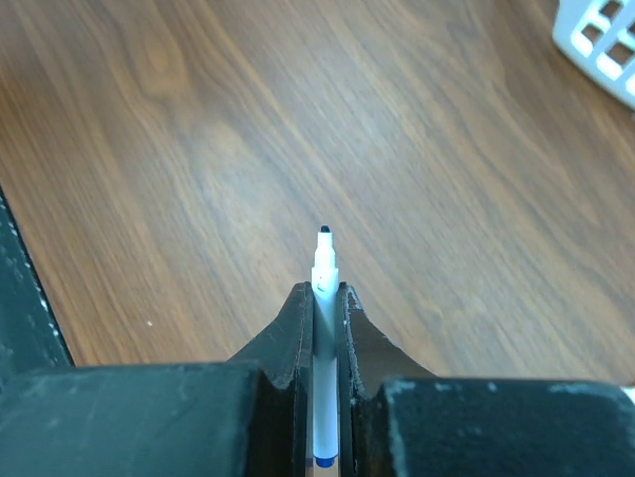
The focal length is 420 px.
Taking 200 millimetres as the threshold, is the white pen seen at (322, 261) beyond it from the camera? (yes/no) no
Looking at this photo, what's the depth of the basket seen at (616, 35)? A rough figure will do. Write numbers in words. two hundred sixteen millimetres
In this picture, how far from the camera is the surface at (536, 240)? A rough figure will do. Write numbers in words. two hundred sixty-five millimetres
Report the depth value at the surface at (540, 323). A rough figure will do. Write numbers in words. two hundred fifty-eight millimetres
